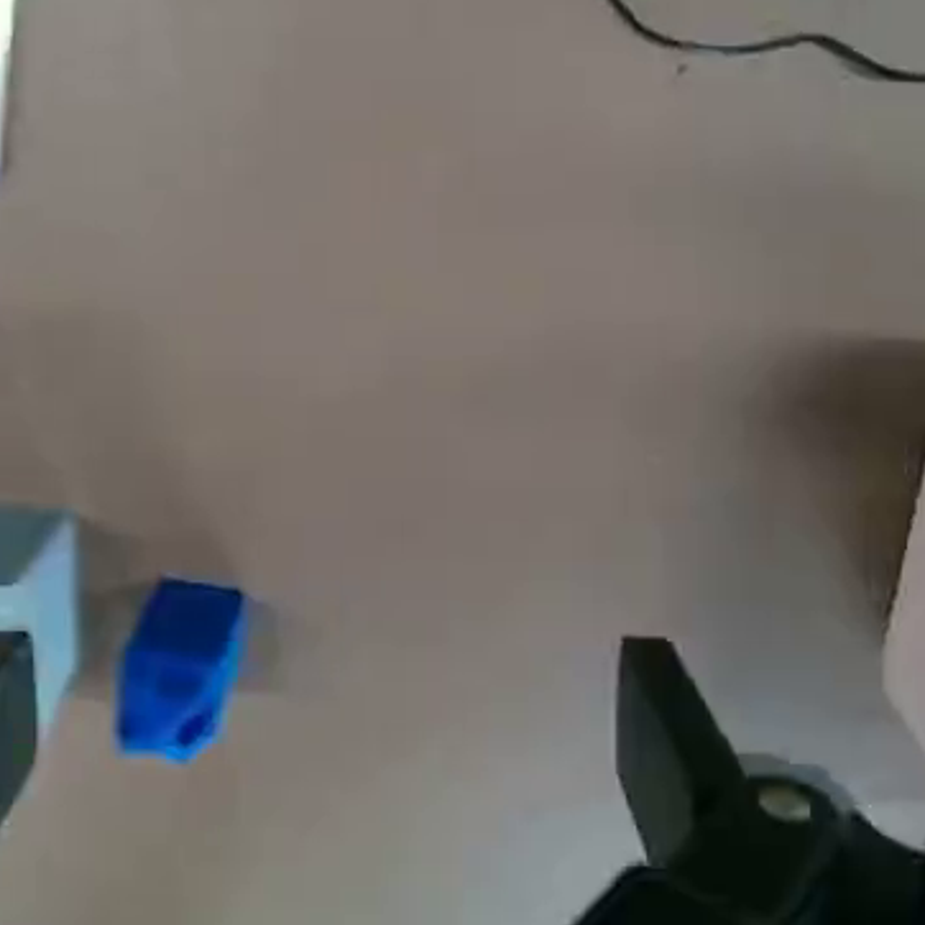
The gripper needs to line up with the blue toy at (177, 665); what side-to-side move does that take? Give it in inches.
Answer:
Left: 3.5 inches.
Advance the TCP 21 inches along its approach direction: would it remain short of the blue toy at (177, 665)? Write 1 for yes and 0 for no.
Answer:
0
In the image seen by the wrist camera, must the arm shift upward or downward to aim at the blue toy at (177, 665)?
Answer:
Down.
